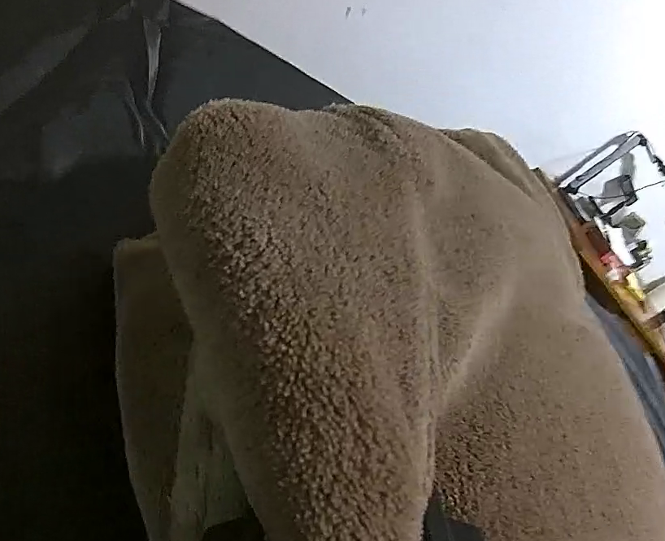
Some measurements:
| lens-to-brown fleece garment located at (375,320) distance | 4 in |
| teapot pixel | not found |
| lens-to-surface at (383,35) distance | 56 in |
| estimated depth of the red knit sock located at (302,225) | not found |
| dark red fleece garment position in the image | can't see any dark red fleece garment |
